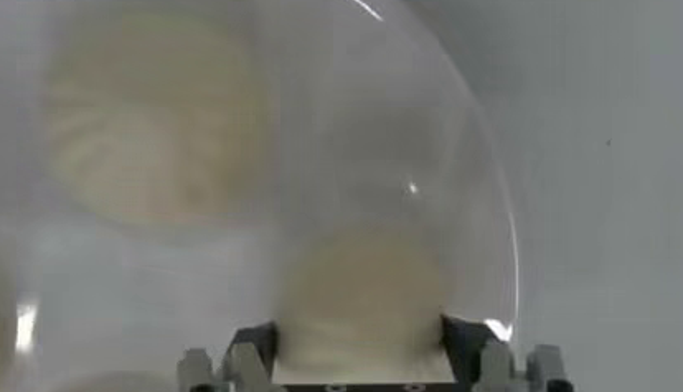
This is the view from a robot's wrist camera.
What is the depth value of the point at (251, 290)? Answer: Looks like 0.250 m.
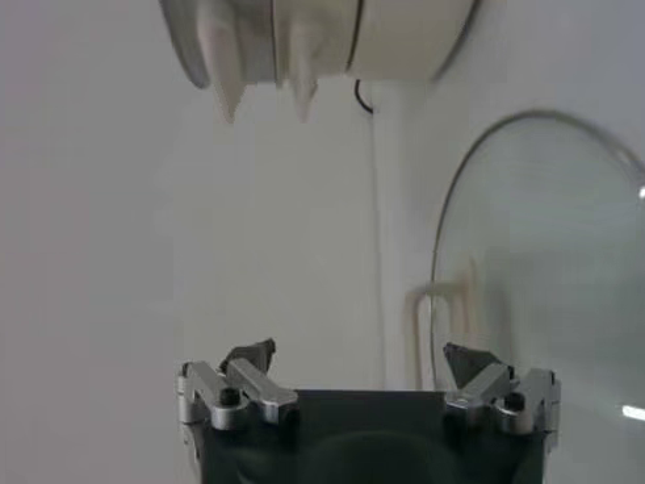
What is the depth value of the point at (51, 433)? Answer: Looks like 0.590 m.
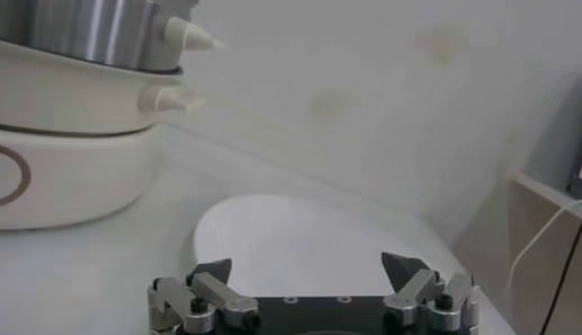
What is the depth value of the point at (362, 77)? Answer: Looks like 0.708 m.
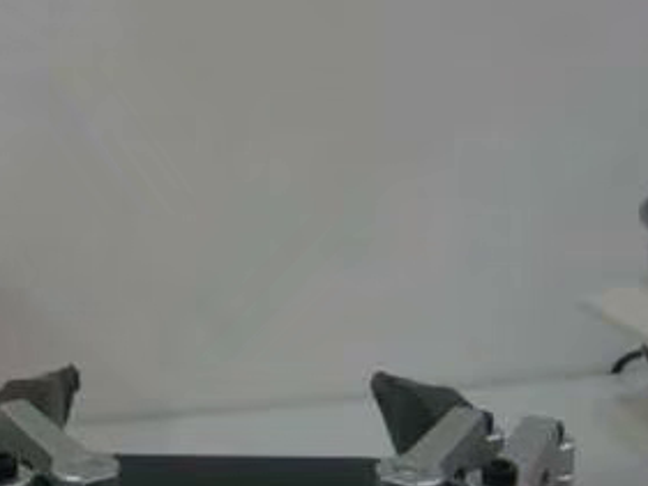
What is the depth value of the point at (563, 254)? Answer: Looks like 0.722 m.
